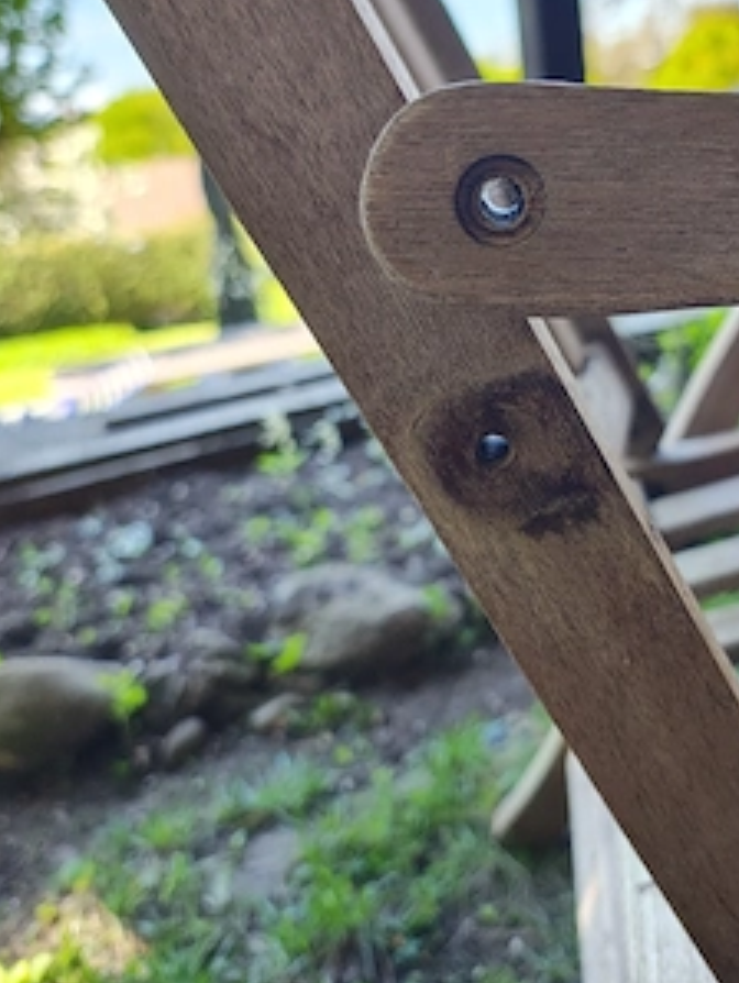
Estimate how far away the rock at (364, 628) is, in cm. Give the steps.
Endpoints: (272, 620), (458, 620)
True span ≈ 22.6 cm
Span in the image = 458 − 272 = 186 px
Focal length ≈ 950 px
Depth = focal length × true span / span in the image = 950 × 22.6 / 186 = 115.4 cm
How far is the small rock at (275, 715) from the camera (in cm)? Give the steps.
Endpoints: (249, 726), (303, 698)
True span ≈ 6.6 cm
Span in the image = √((303 − 249)² + (726 − 698)²) = 61 px
Depth = focal length × true span / span in the image = 950 × 6.6 / 61 = 102.8 cm
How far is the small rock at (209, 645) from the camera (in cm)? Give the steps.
Endpoints: (186, 641), (241, 651)
True span ≈ 6.8 cm
Span in the image = √((241 − 186)² + (651 − 641)²) = 56 px
Depth = focal length × true span / span in the image = 950 × 6.8 / 56 = 115.4 cm
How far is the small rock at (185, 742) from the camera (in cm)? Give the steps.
Endpoints: (158, 761), (205, 721)
True span ≈ 6.3 cm
Span in the image = √((205 − 158)² + (761 − 721)²) = 62 px
Depth = focal length × true span / span in the image = 950 × 6.3 / 62 = 96.5 cm
